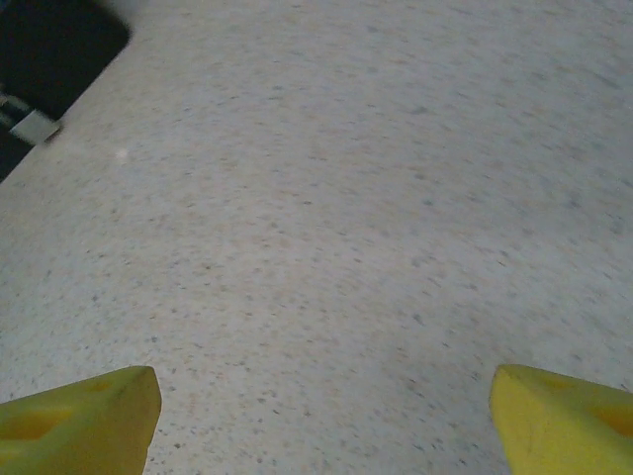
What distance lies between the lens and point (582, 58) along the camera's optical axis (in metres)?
0.215

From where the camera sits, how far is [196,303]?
275mm

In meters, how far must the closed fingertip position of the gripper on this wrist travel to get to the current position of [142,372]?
0.042

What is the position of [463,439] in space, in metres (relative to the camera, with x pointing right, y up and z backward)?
(0.075, -0.103, -0.199)

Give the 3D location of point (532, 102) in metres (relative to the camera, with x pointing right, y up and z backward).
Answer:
(0.123, 0.080, -0.220)

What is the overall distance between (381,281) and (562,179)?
113 mm

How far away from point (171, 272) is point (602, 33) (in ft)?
1.021

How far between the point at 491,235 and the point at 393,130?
90 millimetres

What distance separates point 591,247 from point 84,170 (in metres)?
0.389

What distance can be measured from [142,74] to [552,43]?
12.62 inches

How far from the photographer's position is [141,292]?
295 millimetres

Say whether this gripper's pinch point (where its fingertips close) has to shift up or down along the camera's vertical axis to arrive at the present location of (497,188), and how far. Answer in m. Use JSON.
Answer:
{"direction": "up", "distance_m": 0.065}

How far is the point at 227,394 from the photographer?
0.826ft

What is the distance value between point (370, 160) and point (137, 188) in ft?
0.641

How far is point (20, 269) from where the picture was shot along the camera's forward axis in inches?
13.88

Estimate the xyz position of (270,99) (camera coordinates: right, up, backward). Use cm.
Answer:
(-3.5, 10.6, -28.8)

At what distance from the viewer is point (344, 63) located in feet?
0.889

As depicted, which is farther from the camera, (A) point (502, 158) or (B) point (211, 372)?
(B) point (211, 372)

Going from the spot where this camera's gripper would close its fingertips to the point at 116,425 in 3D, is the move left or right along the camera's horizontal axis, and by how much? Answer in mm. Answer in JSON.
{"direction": "left", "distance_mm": 41}

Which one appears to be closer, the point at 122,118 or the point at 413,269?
the point at 413,269

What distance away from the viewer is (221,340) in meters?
0.262

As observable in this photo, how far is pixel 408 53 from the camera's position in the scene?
0.255 metres

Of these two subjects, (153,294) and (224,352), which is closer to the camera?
(224,352)

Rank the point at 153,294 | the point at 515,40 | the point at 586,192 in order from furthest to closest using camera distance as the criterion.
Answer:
the point at 153,294, the point at 515,40, the point at 586,192

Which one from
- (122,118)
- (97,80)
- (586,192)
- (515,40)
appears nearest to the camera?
(586,192)

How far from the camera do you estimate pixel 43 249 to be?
347 millimetres

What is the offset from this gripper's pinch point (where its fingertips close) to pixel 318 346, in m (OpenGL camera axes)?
(-0.001, -0.030, -0.143)
